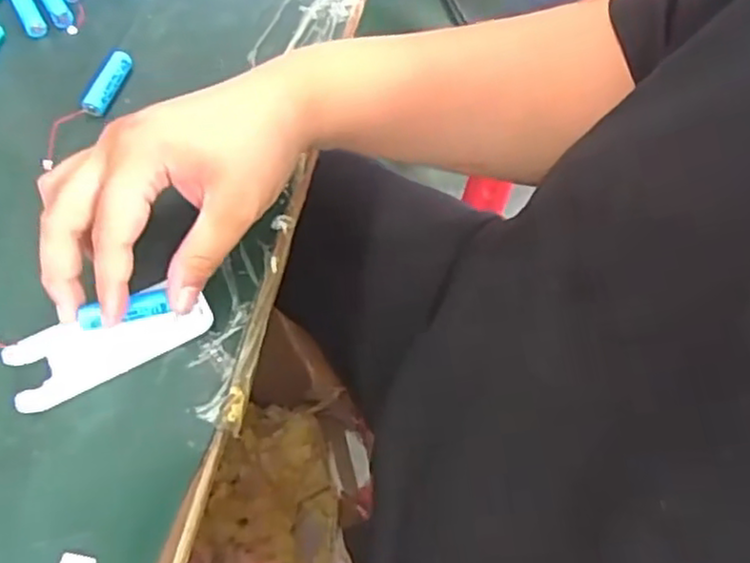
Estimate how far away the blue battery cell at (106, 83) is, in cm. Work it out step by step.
Edge pixels: (126, 52), (88, 114)
Physical span ~ 5.0 cm
Apparent span = sqrt((126 - 88)**2 + (114 - 52)**2) = 73 px
Focal length ~ 680 px
Distance = focal length * physical span / apparent span = 680 * 5.0 / 73 = 46.6 cm
